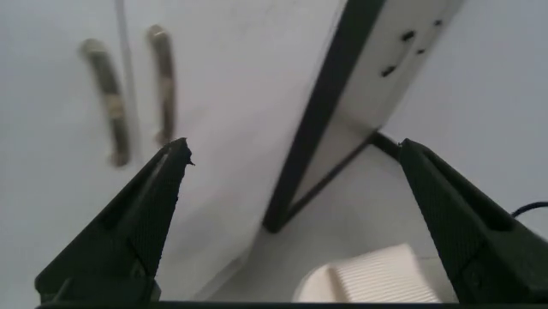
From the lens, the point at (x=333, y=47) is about 0.401 m away.
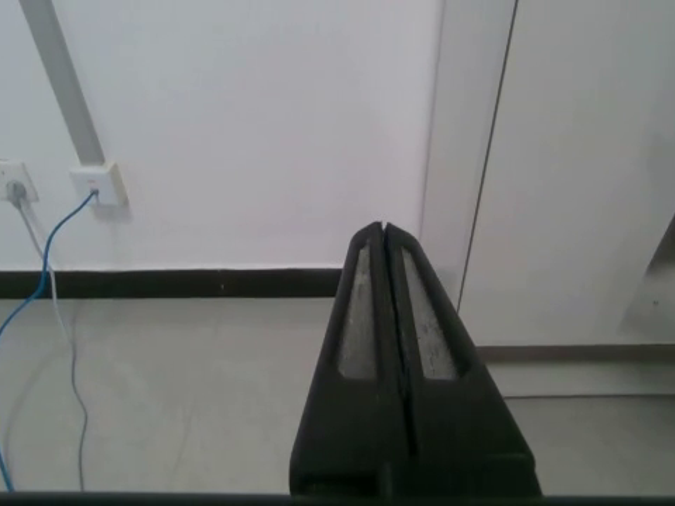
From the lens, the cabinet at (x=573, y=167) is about 0.466 m away.
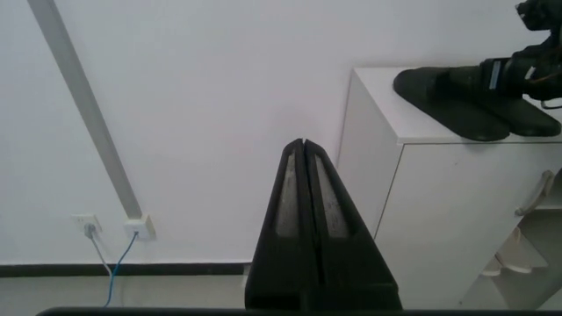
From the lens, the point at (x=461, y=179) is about 0.375 m away.
